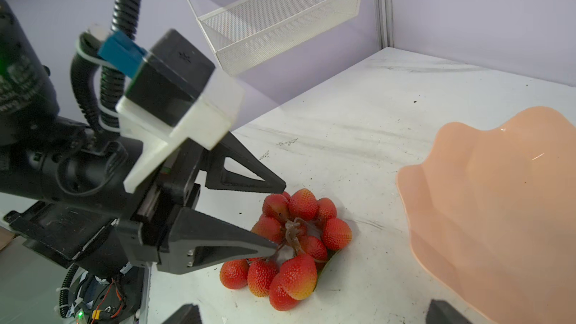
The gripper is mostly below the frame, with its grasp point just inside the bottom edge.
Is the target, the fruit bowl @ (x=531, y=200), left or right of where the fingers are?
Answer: Right, no doubt.
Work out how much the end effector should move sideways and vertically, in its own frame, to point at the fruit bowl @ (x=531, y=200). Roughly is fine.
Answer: Go 25 cm right and 6 cm down.
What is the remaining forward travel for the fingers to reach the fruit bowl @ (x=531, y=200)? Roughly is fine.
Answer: I'd say 16 cm.
